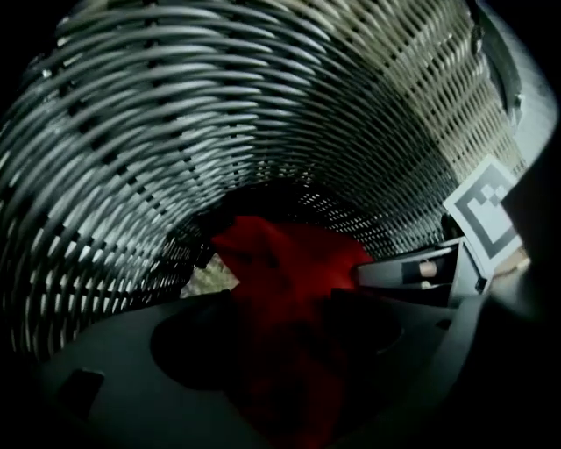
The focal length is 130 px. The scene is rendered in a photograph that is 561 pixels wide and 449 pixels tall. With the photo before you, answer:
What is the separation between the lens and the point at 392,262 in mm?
108

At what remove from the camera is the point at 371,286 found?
12.6cm
